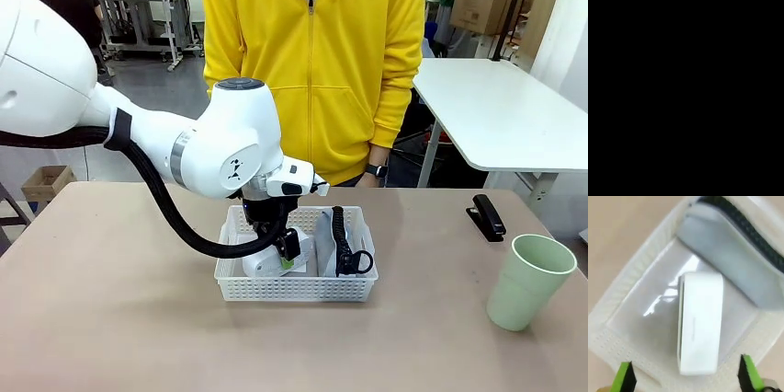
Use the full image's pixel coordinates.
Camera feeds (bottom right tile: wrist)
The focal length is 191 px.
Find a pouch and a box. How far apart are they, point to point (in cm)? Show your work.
Pouch: pixel (734, 267), depth ≈ 25.2 cm
Box: pixel (700, 322), depth ≈ 24.1 cm
Gap in the image plane ≈ 9.1 cm
Depth gap = 25.2 − 24.1 = 1.1 cm
Straight-line distance = √(gap in the image plane² + depth gap²) = √(9.1² + 1.1²) = 9.2 cm
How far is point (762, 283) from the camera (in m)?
0.238
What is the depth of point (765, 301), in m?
0.255
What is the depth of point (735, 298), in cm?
30.2
